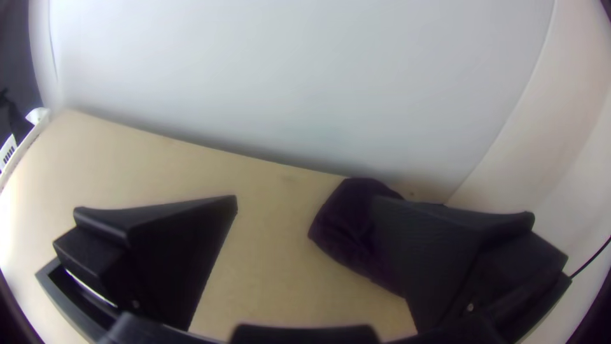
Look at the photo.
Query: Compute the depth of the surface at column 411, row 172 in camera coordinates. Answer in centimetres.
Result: Around 62.8 centimetres.
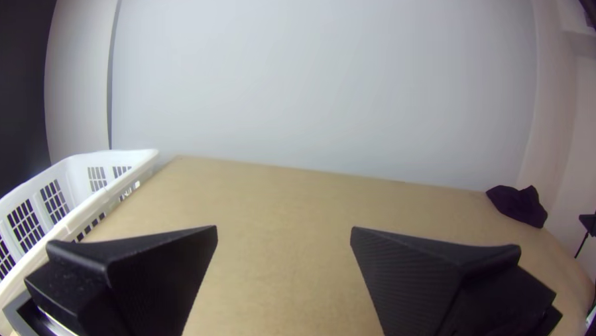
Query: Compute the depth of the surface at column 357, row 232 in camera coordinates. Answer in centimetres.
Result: Around 10.4 centimetres.
